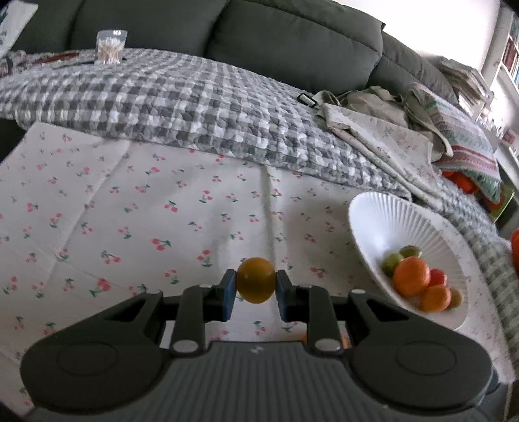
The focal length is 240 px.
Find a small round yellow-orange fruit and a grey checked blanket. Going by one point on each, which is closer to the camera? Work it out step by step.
Small round yellow-orange fruit: at (256, 273), depth: about 14.4 cm
Grey checked blanket: at (162, 97), depth: about 30.4 cm
Depths: 14.4 < 30.4
Answer: small round yellow-orange fruit
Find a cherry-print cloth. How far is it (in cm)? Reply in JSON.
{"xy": [103, 221], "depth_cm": 19.6}
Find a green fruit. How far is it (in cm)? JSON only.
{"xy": [404, 251], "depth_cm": 27.4}
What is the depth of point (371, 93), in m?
0.67
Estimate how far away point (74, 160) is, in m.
0.24
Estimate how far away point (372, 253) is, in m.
0.26
